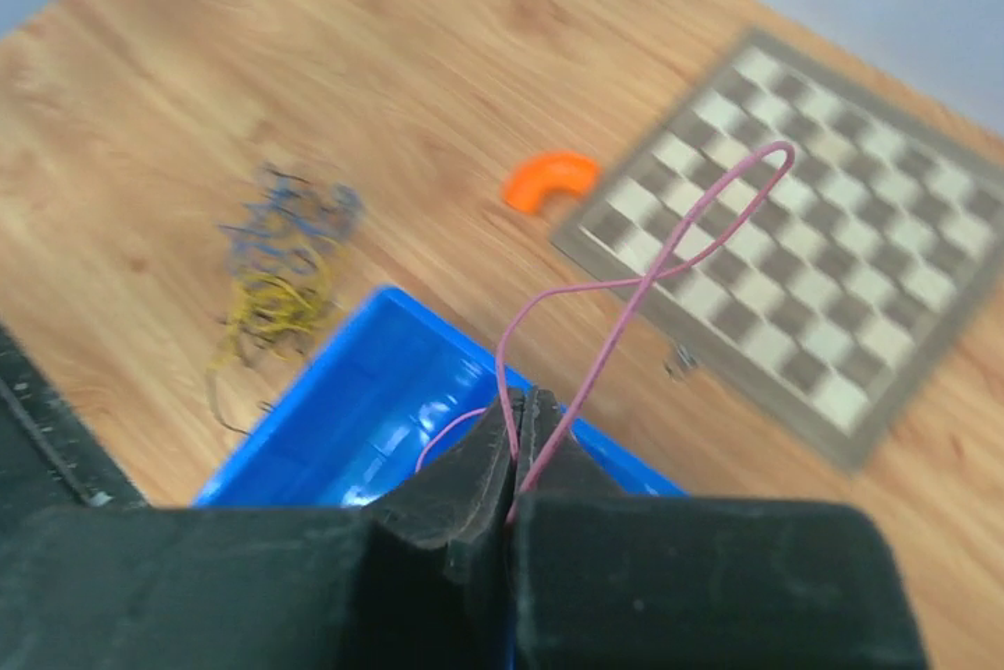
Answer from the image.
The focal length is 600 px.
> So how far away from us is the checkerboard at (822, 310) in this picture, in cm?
45.6 cm.
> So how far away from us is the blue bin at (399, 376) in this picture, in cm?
46.5 cm.
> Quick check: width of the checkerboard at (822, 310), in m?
0.284 m.
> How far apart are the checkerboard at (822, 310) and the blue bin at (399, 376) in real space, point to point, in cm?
32.9 cm.
